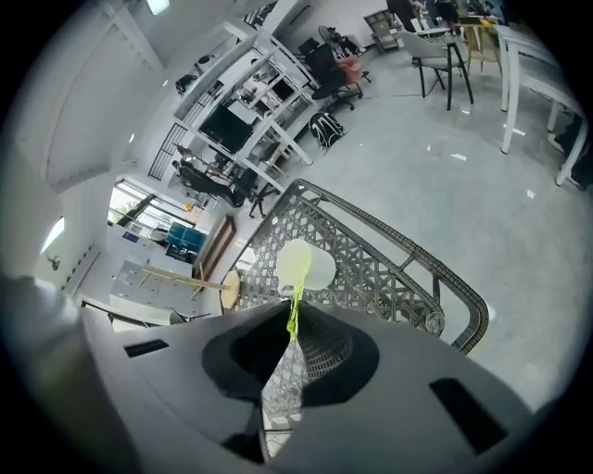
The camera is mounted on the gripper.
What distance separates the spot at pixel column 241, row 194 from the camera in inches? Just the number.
66.6

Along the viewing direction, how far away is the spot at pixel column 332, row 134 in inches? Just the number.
55.5

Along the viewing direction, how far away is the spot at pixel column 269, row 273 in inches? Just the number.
16.7

